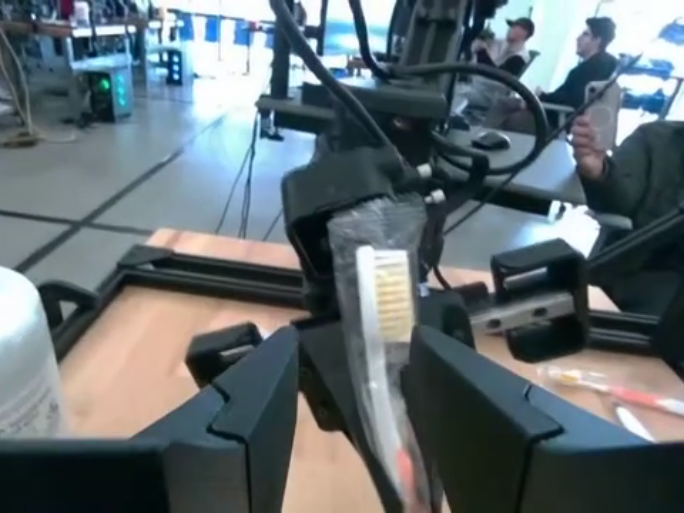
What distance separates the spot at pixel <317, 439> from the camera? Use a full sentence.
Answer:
The spot at pixel <317, 439> appears at a camera distance of 16.8 inches.
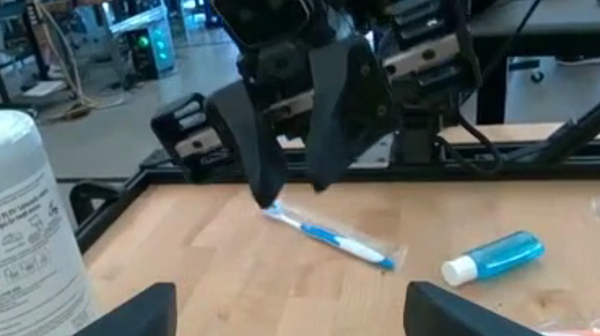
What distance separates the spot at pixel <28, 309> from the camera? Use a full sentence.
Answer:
The spot at pixel <28, 309> appears at a camera distance of 12.6 inches.
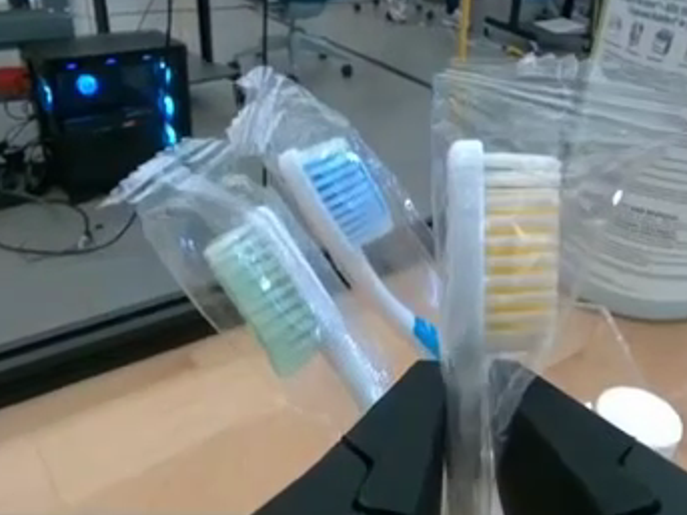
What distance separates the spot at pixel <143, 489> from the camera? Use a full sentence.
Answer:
The spot at pixel <143, 489> appears at a camera distance of 10.1 inches.
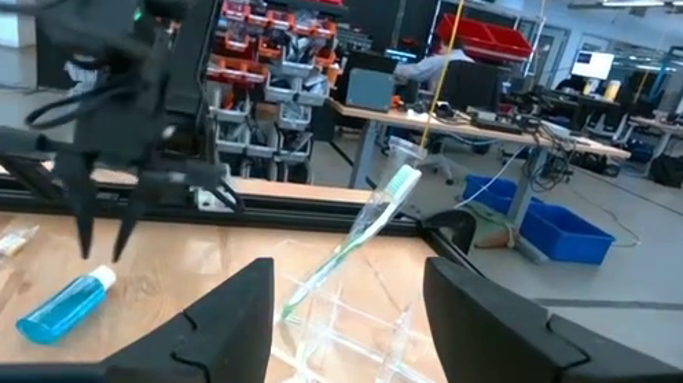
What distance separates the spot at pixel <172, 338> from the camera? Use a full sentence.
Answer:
The spot at pixel <172, 338> appears at a camera distance of 2.5 inches.
